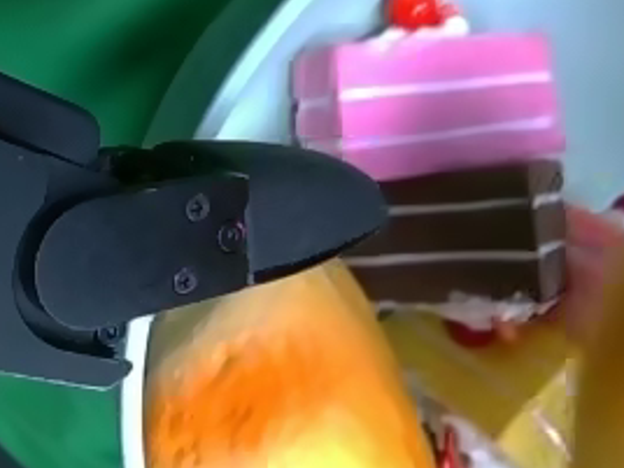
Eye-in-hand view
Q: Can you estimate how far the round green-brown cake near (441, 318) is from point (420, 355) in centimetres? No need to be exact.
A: can't see any round green-brown cake
